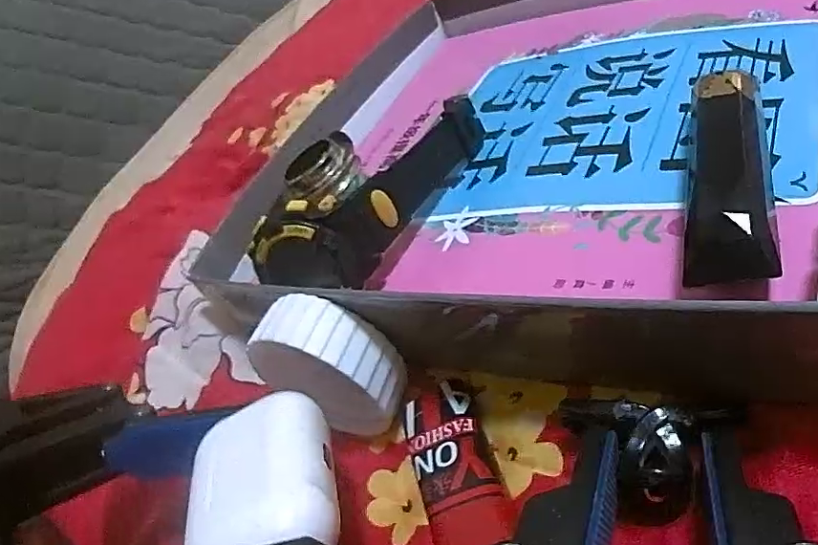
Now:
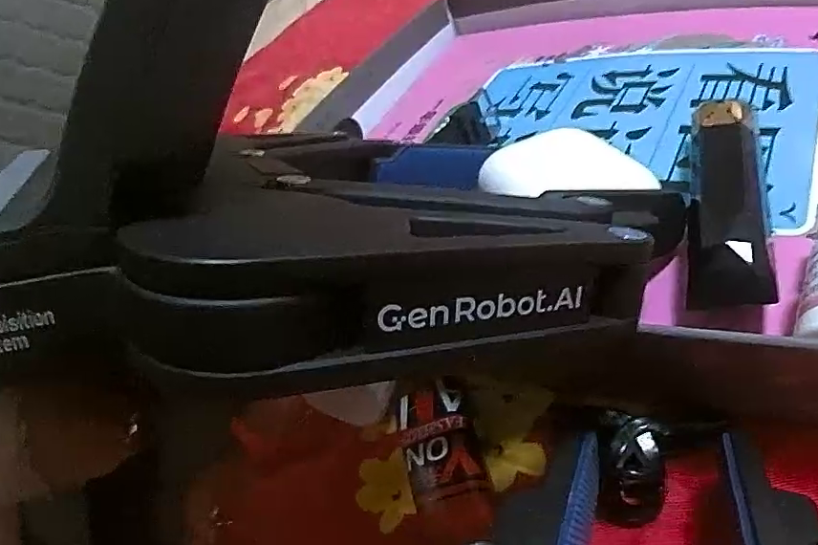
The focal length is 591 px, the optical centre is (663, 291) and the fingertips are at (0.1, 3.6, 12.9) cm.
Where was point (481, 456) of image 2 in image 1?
[493, 460]
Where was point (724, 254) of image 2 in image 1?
[726, 227]
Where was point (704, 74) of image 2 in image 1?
[701, 52]
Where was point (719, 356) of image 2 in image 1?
[739, 329]
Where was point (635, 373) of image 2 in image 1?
[649, 357]
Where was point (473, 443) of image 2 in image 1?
[483, 446]
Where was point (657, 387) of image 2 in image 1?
[672, 372]
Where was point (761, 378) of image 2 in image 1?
[783, 352]
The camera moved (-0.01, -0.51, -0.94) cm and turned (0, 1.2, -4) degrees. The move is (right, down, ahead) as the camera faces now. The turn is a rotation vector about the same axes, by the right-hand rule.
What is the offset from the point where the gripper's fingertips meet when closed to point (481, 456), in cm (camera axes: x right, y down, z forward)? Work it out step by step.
In image 1: (493, 460)
Lens distortion: too large to triangulate
Estimated depth ≈ 15.2 cm
Right of the camera ≈ -5.0 cm
Down from the camera ≈ 4.5 cm
From the fingertips = (right, down, depth) - fingertips = (-5.0, 4.5, 15.2) - (0.1, 3.6, 12.9) = (-5.1, 0.9, 2.3) cm
Between the fingers? no
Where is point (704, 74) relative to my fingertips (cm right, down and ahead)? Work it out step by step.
In image 1: (701, 52)
Lens distortion: too large to triangulate
Estimated depth ≈ 23.8 cm
Right of the camera ≈ 1.8 cm
Down from the camera ≈ -9.2 cm
From the fingertips = (right, down, depth) - fingertips = (1.8, -9.2, 23.8) - (0.1, 3.6, 12.9) = (1.7, -12.8, 10.9) cm
Between the fingers? no
